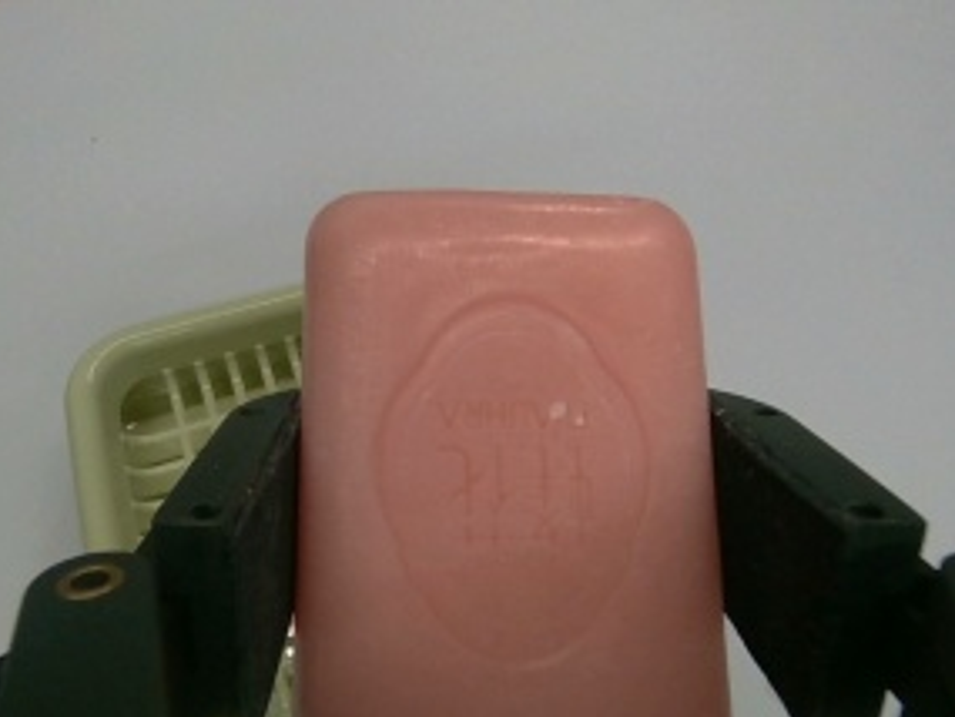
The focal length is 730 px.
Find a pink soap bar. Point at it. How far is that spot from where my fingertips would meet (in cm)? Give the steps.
Where the fingertips would meet: at (488, 444), depth ≈ 11.2 cm
Pink soap bar: at (514, 678), depth ≈ 7.7 cm
Forward = object depth - fingertip depth = 7.7 - 11.2 = -3.5 cm
Right of the fingertips ≈ -0.1 cm
Down from the fingertips ≈ 2.3 cm
Total distance = √(forward² + right² + down²) = √((-3.5)² + (-0.1)² + 2.3²) = 4.2 cm
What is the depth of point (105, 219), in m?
0.249
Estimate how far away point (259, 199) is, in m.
0.256
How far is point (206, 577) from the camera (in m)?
0.067
